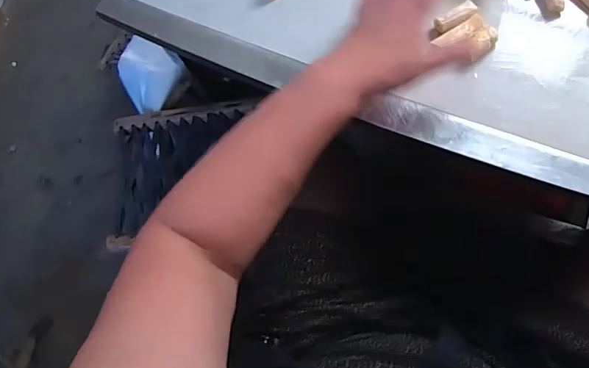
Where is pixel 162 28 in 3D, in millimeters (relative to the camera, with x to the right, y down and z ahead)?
(-180, -184, 544)

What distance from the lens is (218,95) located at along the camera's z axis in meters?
0.806

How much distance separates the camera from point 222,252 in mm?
344

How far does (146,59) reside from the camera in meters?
0.840

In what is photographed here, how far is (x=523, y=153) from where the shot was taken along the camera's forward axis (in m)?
0.399

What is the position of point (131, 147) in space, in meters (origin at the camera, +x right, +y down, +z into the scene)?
(-0.296, -0.049, 0.778)

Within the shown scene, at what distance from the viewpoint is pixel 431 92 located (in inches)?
17.22

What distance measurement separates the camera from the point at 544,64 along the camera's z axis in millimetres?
416

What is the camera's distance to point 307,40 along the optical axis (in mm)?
486

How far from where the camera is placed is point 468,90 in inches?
16.89

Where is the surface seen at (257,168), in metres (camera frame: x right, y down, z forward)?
(-0.029, -0.011, 0.348)

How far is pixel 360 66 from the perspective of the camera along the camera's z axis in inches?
14.65
